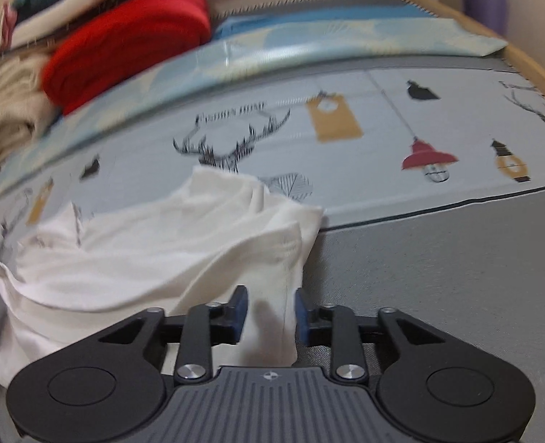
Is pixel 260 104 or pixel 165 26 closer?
pixel 260 104

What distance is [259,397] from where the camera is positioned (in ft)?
0.159

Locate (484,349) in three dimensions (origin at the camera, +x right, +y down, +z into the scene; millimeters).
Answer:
(181, 107, 158)

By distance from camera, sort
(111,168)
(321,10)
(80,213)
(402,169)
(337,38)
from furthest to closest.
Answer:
(321,10) > (337,38) > (111,168) > (80,213) > (402,169)

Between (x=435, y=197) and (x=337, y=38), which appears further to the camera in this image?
(x=337, y=38)

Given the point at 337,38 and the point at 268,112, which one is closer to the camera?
the point at 268,112

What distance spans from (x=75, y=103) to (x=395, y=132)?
0.942 meters

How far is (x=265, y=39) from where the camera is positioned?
57.8 centimetres

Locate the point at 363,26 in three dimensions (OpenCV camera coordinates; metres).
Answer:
(0.250, -0.539, 0.569)

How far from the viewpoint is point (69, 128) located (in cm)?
61.9

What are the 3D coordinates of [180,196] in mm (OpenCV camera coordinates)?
(-112, -31, 317)

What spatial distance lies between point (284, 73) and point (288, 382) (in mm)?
521

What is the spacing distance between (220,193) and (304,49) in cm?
41.2

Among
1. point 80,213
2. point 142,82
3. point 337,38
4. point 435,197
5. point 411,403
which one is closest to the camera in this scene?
point 411,403

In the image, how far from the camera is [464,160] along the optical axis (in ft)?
0.890

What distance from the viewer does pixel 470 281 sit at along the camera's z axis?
195 mm

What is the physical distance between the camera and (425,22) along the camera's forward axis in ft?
1.809

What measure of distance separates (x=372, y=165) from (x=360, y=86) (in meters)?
0.193

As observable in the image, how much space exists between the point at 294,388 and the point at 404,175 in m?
0.281

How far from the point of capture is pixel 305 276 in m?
0.236

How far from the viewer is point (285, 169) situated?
0.316 meters

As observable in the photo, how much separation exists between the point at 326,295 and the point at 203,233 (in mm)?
140

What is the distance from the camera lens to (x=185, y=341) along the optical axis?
69 mm
